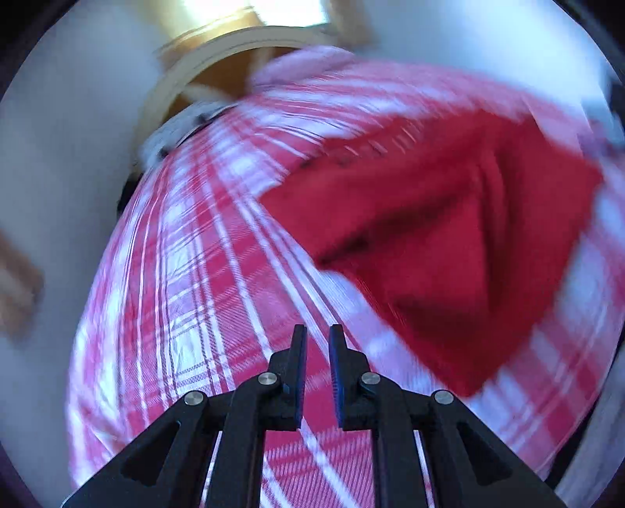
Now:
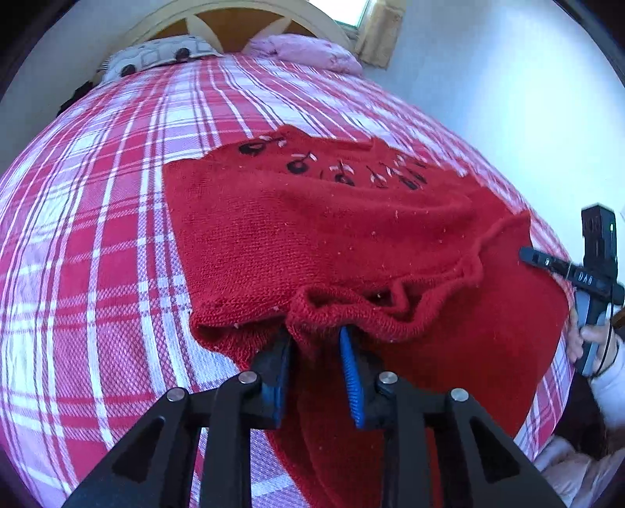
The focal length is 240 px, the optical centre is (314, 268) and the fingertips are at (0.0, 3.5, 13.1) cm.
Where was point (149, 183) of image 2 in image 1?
[249, 212]
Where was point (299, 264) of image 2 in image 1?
[365, 208]
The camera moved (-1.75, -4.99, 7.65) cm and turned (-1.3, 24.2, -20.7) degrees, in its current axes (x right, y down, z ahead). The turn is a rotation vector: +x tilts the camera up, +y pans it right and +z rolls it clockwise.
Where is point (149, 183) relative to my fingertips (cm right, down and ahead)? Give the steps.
In image 1: (249, 212)
Lens distortion: too large to triangulate
Depth ≈ 16.7 cm
Right of the camera ≈ -14.7 cm
Down from the camera ≈ -7.6 cm
Offset = (right, down, depth) − fingertips = (-14.7, -7.6, 16.7) − (0.0, 3.5, 13.1) = (-14.7, -11.1, 3.6) cm
Between the fingers? no
